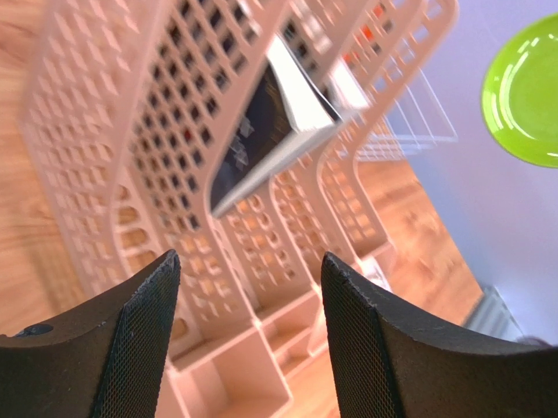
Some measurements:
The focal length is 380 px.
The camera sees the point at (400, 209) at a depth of 0.71 m.
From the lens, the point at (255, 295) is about 0.41 m away.
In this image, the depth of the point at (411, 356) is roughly 0.07 m.
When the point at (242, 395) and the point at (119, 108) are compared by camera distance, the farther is the point at (242, 395).
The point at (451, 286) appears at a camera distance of 0.71 m.
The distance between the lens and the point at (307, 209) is 0.44 m.
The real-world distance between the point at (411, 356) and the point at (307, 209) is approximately 0.38 m.
